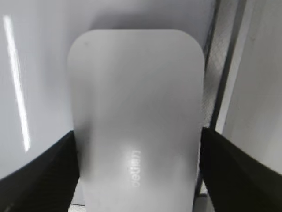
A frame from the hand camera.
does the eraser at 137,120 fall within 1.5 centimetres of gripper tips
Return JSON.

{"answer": false}

